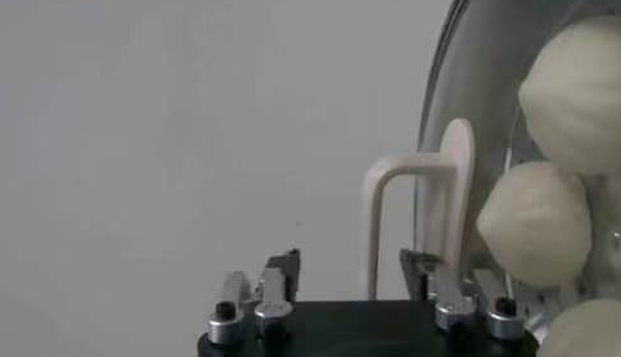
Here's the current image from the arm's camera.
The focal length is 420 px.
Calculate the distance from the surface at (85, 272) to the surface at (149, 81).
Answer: about 243mm
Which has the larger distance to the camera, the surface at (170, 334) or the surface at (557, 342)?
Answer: the surface at (170, 334)
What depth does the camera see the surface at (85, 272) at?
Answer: about 523mm
